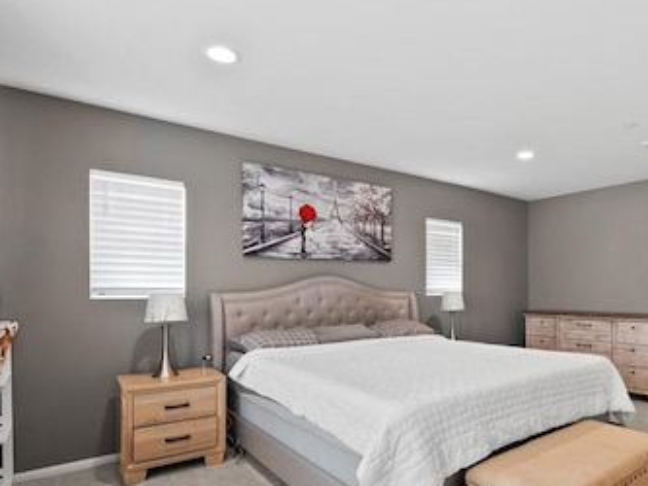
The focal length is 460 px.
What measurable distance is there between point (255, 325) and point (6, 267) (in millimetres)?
1711

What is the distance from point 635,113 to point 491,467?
299 centimetres

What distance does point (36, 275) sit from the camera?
3666 mm

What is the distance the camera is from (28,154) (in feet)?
12.3

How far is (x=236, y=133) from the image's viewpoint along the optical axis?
4360 millimetres

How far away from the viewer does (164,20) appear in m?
2.72

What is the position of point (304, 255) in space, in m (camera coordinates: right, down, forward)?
(-0.12, 0.16, 4.63)

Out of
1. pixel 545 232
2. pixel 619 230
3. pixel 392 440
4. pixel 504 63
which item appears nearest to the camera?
pixel 392 440

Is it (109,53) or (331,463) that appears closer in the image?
(331,463)

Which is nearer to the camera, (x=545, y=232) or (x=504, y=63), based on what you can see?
(x=504, y=63)

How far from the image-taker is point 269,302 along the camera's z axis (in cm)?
430

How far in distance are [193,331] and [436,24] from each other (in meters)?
2.98

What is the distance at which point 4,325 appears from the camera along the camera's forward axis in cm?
319

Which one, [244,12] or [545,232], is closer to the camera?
[244,12]

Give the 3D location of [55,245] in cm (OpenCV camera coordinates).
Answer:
(-181, 7, 374)

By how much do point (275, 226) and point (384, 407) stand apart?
2728 mm

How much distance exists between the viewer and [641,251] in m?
5.06

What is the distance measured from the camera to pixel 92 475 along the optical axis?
3466 mm

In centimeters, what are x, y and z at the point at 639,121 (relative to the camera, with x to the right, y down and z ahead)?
(258, -99, 343)

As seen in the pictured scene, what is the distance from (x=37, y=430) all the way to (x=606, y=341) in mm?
5433

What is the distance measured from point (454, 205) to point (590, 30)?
3510 mm

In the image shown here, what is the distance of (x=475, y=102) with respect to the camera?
11.1 ft

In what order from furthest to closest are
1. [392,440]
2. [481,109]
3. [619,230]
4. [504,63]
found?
[619,230] > [481,109] > [504,63] > [392,440]
